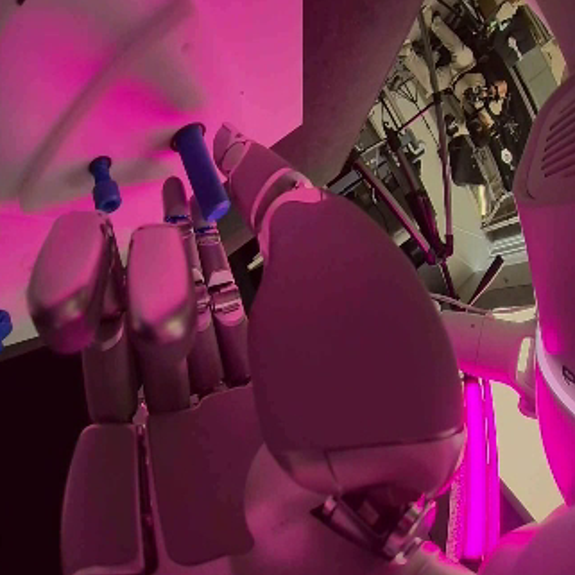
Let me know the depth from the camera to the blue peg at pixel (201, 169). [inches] About 4.3 inches.
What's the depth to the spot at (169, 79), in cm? About 7.8 centimetres.
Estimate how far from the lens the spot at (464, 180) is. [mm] About 2274 millimetres.
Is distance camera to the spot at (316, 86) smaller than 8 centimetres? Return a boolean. False
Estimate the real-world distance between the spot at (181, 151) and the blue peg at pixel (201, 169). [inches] About 0.6 inches.
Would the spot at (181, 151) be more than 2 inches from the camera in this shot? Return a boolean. True
